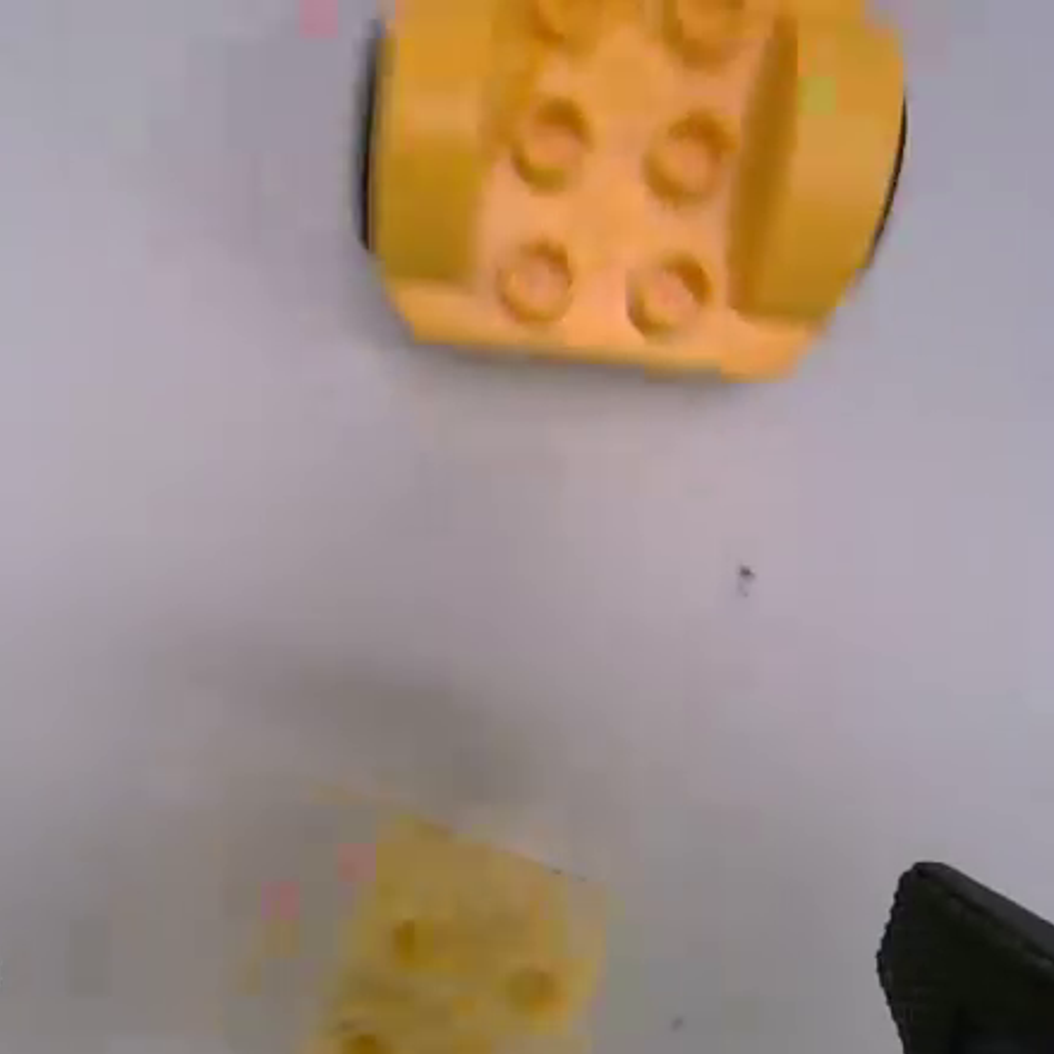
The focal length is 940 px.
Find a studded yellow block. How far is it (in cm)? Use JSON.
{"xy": [631, 180], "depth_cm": 10.6}
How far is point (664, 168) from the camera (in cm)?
10.4
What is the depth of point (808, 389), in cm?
12.9
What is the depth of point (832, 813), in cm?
13.6
